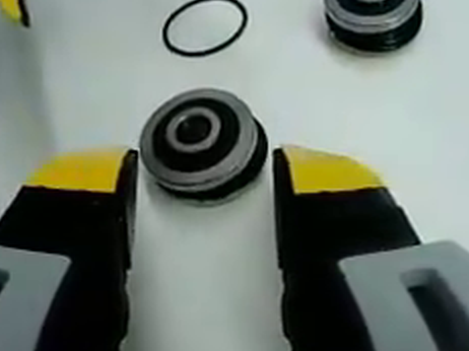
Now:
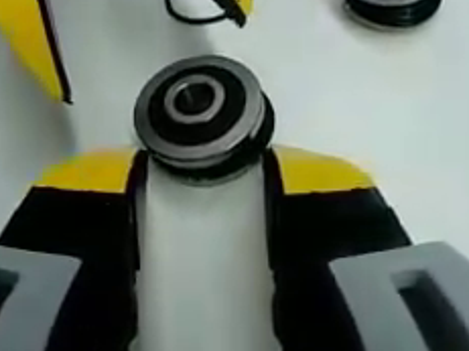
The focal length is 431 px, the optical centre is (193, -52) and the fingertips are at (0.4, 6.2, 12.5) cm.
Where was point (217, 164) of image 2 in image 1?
[216, 187]
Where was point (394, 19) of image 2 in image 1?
[378, 44]
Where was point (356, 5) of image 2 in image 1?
[340, 33]
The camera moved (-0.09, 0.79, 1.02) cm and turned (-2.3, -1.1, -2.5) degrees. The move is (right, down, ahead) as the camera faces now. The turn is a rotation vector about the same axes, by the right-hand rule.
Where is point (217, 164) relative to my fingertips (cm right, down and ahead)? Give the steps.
Same point in image 1: (216, 187)
Lens distortion: too large to triangulate
Depth by eye ≈ 11.4 cm
Right of the camera ≈ 0.7 cm
Down from the camera ≈ 6.3 cm
From the fingertips = (right, down, depth) - fingertips = (0.7, 6.3, 11.4) - (0.4, 6.2, 12.5) = (0.3, 0.1, -1.1) cm
Between the fingers? yes
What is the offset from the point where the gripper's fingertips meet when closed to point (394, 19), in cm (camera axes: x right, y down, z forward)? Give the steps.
Same point in image 1: (378, 44)
Lens distortion: too large to triangulate
Depth by eye ≈ 15.0 cm
Right of the camera ≈ 7.7 cm
Down from the camera ≈ 2.7 cm
From the fingertips = (right, down, depth) - fingertips = (7.7, 2.7, 15.0) - (0.4, 6.2, 12.5) = (7.3, -3.5, 2.5) cm
Between the fingers? no
